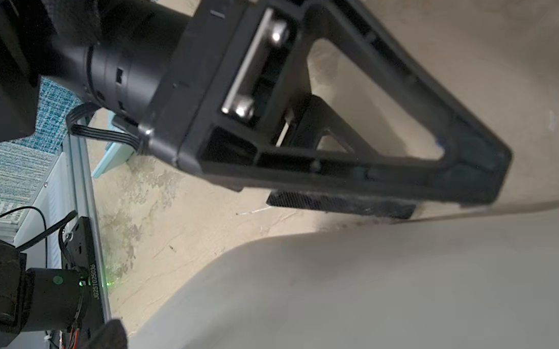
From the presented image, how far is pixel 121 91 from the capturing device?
0.141m

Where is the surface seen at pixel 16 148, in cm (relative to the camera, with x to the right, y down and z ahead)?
(-47.3, -4.4, 57.4)

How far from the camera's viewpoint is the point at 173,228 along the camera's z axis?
329mm

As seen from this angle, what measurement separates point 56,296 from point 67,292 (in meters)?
0.011

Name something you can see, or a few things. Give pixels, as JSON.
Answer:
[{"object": "pale curved sheet", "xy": [428, 322]}]

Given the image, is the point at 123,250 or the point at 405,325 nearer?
the point at 405,325

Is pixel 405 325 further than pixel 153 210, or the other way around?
pixel 153 210

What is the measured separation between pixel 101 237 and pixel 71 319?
9.0 cm

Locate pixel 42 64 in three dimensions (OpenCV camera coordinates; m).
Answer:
(-0.112, -0.048, 0.150)

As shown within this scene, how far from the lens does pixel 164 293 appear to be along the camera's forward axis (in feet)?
1.040

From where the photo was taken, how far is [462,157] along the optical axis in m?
0.090

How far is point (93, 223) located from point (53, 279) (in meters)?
0.088

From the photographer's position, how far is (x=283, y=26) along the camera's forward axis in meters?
0.092

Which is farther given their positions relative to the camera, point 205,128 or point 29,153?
point 29,153

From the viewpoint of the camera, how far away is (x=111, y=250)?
40.0cm

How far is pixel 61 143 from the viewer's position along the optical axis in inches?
24.02

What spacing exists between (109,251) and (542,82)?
0.421m

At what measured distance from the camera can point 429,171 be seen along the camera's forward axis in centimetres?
8.9
